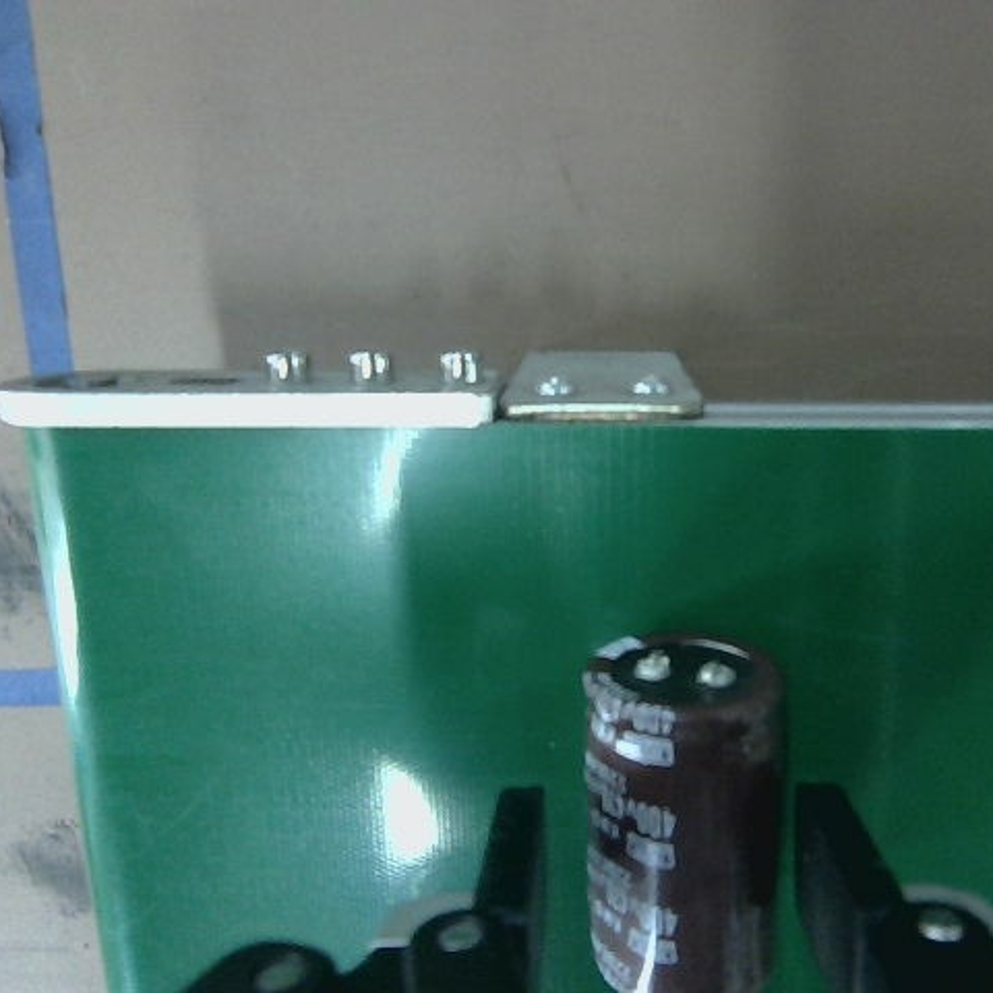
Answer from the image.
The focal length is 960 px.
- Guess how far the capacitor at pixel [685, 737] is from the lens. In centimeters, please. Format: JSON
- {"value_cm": 14}
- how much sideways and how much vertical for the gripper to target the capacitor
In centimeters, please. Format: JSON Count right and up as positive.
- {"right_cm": 0, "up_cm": 3}
